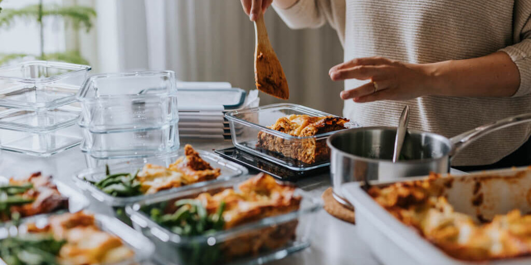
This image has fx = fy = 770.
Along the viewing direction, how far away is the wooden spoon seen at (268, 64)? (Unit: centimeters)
Approximately 117.1 centimeters.
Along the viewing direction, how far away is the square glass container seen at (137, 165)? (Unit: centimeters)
Approximately 103.7 centimeters.
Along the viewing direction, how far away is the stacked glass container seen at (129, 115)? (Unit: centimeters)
Approximately 112.2 centimeters.
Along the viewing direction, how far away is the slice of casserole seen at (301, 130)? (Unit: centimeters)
Approximately 112.8 centimeters.
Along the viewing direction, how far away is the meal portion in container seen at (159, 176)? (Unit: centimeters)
Approximately 97.4 centimeters.
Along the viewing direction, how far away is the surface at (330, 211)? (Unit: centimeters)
Approximately 98.1 centimeters.
